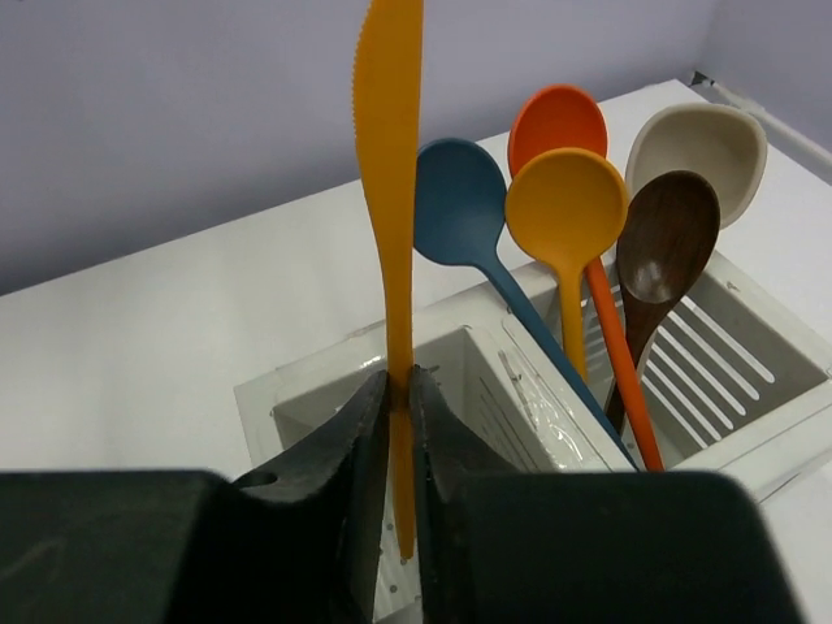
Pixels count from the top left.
Taking the blue spoon at pixel (460, 185) as the reference point, is the brown spoon at pixel (668, 237) to the right or to the left in the picture?
(1) left
(2) right
Answer:
2
Considering the gripper fingers open to 0.01 meters, is the brown spoon at pixel (668, 237) narrow enough to fit between them?
(1) Yes
(2) No
Answer:
2
Okay, so there's the thin orange knife at pixel (397, 126). Is the brown spoon at pixel (668, 237) closer to the camera than that, or farther?
(1) closer
(2) farther
Answer:
2
choose one, left or right: which side of the thin orange knife at pixel (397, 126) is the brown spoon at pixel (668, 237) on in the picture?
(1) right
(2) left
Answer:
1
The thin orange knife at pixel (397, 126) is where the blue spoon at pixel (460, 185) needs to go. Does it have to move closer to the camera or farther from the camera?
(1) farther
(2) closer
Answer:
2
